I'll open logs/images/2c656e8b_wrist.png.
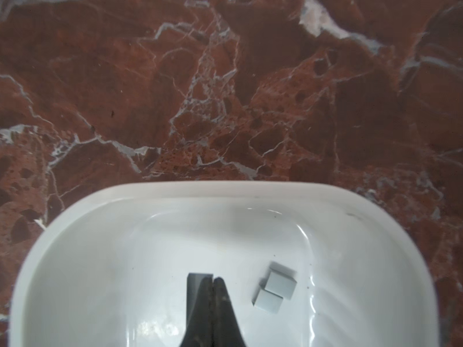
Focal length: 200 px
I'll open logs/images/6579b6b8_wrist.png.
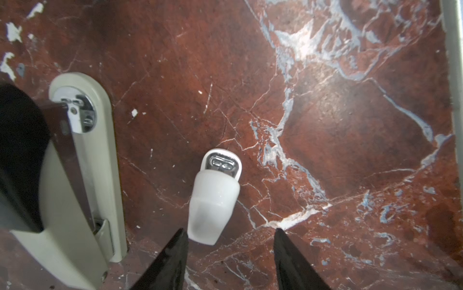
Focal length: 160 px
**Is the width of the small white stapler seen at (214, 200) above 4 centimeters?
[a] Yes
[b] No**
b

